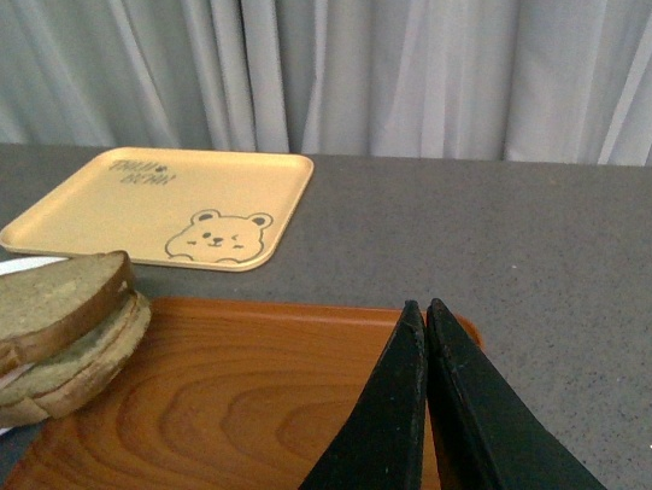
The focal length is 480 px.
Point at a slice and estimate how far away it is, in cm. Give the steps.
Position in the image: (68, 380)
Opposite edges: (65, 351), (95, 393)
Apparent span = √((95 - 65)² + (393 - 351)²) = 52 px
True span ≈ 3.3 cm
Distance from the camera = focal length · true span / apparent span = 480 · 3.3 / 52 = 30.5 cm
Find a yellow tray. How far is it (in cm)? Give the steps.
Position in the image: (194, 209)
Opposite edges: (39, 202), (292, 214)
Apparent span = √((292 - 39)² + (214 - 202)²) = 253 px
True span ≈ 31.0 cm
Distance from the camera = focal length · true span / apparent span = 480 · 31.0 / 253 = 58.8 cm
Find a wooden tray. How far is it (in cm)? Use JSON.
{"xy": [234, 392], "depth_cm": 35.7}
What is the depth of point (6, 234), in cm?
52.0
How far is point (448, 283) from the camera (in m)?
0.457
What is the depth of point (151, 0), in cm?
59.9
